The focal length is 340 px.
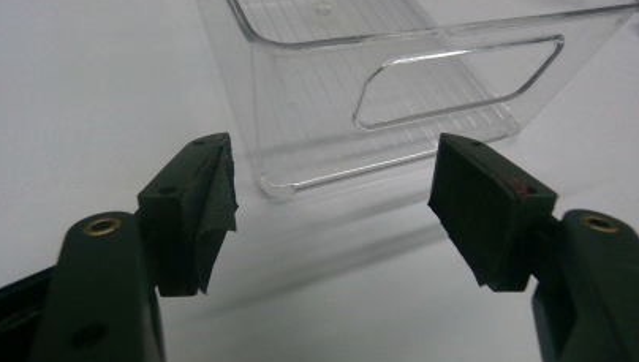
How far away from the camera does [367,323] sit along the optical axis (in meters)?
0.132

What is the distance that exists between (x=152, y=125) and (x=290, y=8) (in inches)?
4.97

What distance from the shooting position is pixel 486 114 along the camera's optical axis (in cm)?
17.4

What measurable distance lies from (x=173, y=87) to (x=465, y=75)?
177 millimetres

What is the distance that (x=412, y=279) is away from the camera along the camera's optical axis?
144 millimetres

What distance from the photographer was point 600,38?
137mm

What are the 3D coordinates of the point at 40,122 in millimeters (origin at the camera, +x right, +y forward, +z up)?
(-131, 160, 28)

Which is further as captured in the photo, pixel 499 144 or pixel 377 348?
pixel 499 144

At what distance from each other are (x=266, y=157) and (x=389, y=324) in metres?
0.080

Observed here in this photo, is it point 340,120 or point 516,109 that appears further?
point 516,109

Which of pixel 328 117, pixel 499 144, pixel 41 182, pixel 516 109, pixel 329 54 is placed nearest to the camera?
pixel 329 54

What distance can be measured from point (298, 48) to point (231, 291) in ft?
0.304

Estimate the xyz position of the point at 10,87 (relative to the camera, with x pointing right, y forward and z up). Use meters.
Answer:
(-0.153, 0.168, 0.046)

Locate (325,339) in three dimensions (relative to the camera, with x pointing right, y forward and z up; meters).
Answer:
(0.002, 0.127, -0.059)

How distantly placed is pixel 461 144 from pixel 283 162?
0.064 metres

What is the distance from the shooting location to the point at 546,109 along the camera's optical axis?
0.214m

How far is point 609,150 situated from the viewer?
0.202 metres

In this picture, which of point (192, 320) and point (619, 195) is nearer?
point (192, 320)

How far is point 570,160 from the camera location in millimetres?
194

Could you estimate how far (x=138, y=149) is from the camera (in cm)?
15.9

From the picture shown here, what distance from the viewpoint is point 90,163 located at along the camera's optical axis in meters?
0.152

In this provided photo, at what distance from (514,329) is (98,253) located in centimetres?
14.9

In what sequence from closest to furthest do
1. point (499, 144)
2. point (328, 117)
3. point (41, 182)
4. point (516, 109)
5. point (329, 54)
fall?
point (329, 54) < point (328, 117) < point (41, 182) < point (516, 109) < point (499, 144)
